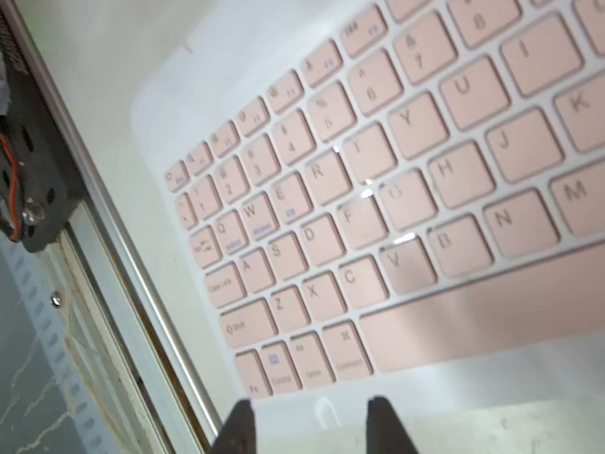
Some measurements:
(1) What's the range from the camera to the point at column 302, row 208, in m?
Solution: 0.151m or so.
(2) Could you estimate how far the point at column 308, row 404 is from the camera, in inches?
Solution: Approximately 6.7in.
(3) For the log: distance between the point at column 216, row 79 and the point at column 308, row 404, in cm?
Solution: Best guess: 12.6cm.
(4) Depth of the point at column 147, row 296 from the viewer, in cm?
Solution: 21.9cm from the camera.
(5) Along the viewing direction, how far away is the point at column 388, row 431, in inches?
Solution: Looks like 3.3in.
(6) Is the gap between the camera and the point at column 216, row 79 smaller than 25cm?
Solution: yep
